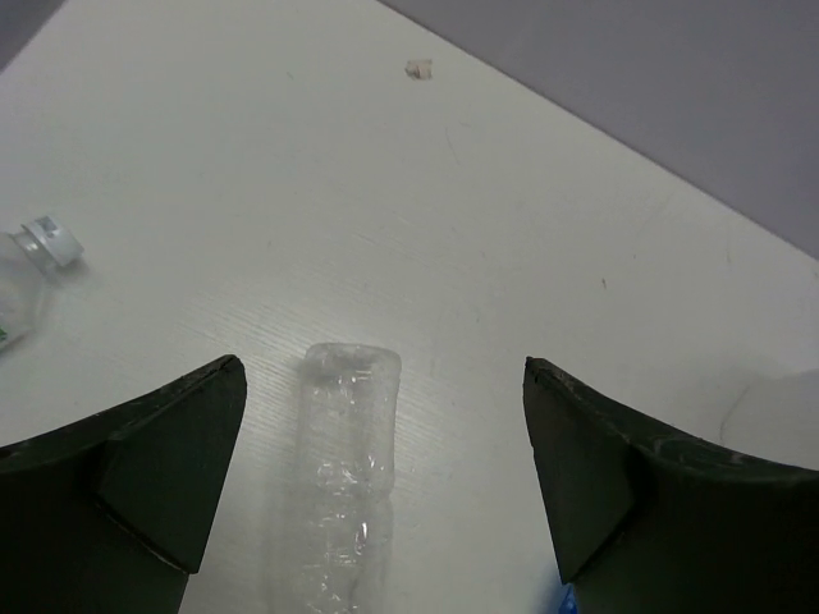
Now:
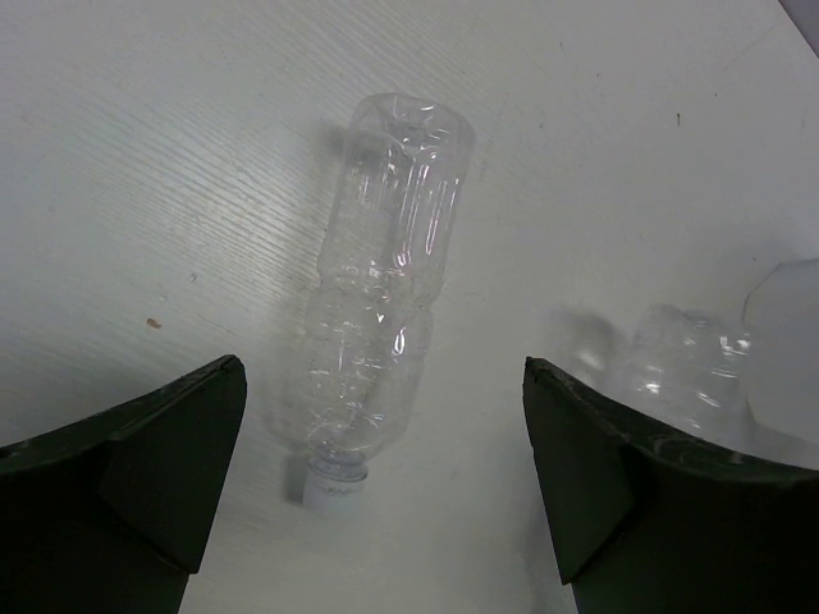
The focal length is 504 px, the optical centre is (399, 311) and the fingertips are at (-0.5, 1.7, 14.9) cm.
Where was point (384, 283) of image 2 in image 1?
[345, 485]
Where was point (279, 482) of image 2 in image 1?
out of view
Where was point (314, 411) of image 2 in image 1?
[309, 604]
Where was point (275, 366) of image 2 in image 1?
[269, 566]
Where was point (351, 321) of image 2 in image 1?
[324, 519]
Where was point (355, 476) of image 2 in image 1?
out of view
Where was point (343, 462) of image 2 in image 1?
out of view
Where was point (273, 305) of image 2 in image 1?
[263, 512]
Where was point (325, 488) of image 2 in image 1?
out of view
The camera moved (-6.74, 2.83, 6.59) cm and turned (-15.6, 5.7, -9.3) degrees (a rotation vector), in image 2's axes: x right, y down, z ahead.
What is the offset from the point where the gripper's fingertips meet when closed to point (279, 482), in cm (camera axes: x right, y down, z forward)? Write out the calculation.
Match in image 1: out of view, so can't triangulate
Estimated depth ≈ 27.5 cm
Right of the camera = (x - centre x) · depth / focal length = (279 - 399) · 27.5 / 504 = -6.5 cm
Down from the camera = (y - centre y) · depth / focal length = (482 - 311) · 27.5 / 504 = 9.3 cm
Offset = (right, down, depth) - fingertips = (-6.5, 9.3, 27.5) - (-0.5, 1.7, 14.9) = (-6.0, 7.6, 12.6) cm
Is that point where the fingertips would close? no
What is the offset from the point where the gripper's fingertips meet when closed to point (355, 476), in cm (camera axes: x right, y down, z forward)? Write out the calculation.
Match in image 1: out of view, so can't triangulate
Estimated depth ≈ 25.9 cm
Right of the camera = (x - centre x) · depth / focal length = (355 - 399) · 25.9 / 504 = -2.3 cm
Down from the camera = (y - centre y) · depth / focal length = (476 - 311) · 25.9 / 504 = 8.5 cm
Offset = (right, down, depth) - fingertips = (-2.3, 8.5, 25.9) - (-0.5, 1.7, 14.9) = (-1.8, 6.8, 11.0) cm
Is that point where the fingertips would close? no
